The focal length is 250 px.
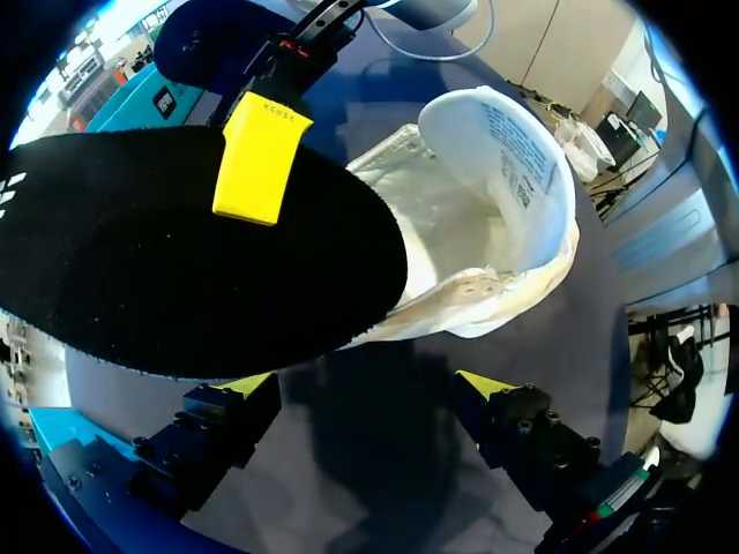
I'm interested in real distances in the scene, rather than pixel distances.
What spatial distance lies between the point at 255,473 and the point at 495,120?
0.933 feet

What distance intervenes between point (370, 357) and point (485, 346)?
9.8cm

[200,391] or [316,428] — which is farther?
[316,428]

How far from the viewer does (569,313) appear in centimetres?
19.2

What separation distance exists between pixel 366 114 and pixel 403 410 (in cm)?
32.9

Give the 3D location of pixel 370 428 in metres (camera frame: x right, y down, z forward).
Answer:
(0.002, 0.116, 0.168)

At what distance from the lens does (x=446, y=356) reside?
0.184 m

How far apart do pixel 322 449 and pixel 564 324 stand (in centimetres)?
25.7

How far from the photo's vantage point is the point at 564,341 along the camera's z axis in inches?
7.26

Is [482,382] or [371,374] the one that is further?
[371,374]

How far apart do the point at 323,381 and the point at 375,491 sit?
111 mm

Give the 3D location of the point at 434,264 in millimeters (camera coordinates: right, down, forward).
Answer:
(53, -14, 188)

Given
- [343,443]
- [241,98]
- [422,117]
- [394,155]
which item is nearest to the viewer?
[241,98]

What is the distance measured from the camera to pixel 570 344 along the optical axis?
183 mm

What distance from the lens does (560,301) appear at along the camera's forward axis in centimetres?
19.5

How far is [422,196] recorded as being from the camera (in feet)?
0.494

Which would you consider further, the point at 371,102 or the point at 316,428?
the point at 371,102

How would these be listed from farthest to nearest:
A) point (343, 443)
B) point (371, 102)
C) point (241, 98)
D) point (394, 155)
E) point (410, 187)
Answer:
point (371, 102) > point (343, 443) > point (410, 187) > point (394, 155) > point (241, 98)

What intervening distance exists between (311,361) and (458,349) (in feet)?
0.393

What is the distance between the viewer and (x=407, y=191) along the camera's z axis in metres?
0.143

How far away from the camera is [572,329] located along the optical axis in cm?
18.7

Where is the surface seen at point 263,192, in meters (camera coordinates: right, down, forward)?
(-0.030, -0.026, 0.063)

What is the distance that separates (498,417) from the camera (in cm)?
6.5
